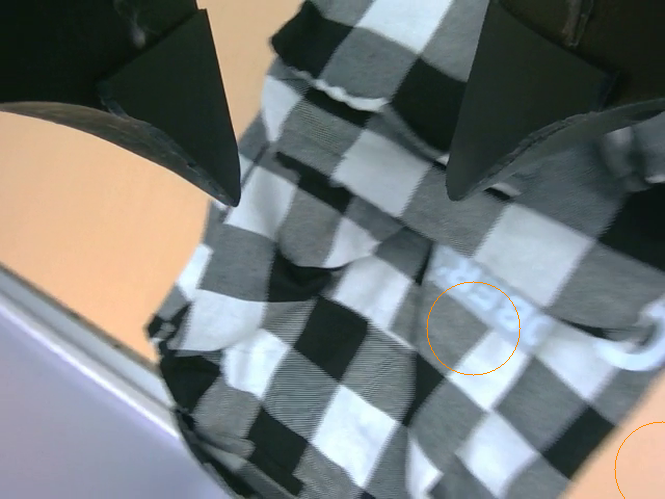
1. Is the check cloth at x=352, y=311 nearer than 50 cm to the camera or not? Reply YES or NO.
YES
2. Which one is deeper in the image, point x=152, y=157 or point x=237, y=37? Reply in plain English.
Point x=237, y=37, I'd say.
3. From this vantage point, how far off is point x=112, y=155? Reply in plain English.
About 30.4 cm from the camera.
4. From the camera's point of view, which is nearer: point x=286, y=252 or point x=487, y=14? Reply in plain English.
The closer one is point x=487, y=14.
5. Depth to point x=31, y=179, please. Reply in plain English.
Around 33.1 cm.
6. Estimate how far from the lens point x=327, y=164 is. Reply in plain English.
It's 21.2 cm away.
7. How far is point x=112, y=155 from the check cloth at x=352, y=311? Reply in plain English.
Approximately 21.5 cm.
